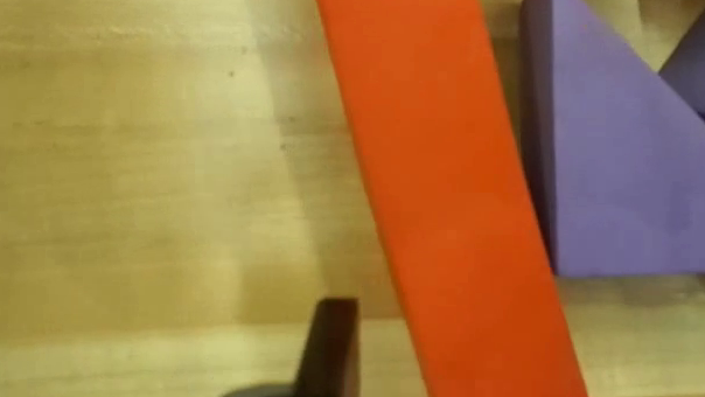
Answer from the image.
what depth is the long red block near 455,192 at
about 20.4 centimetres
I'm wondering how far pixel 500,321 is from pixel 135,49.
about 12.2 centimetres
Give the depth of pixel 487,188 relative to the camera.
about 20.4 centimetres
The purple triangle near 649,158 is how far from the camera?
about 20.4 centimetres
From the camera's point of view, which is nearer: pixel 693,310 or pixel 500,321?
pixel 500,321
How much distance separates the camera from pixel 662,47?
about 24.0 centimetres
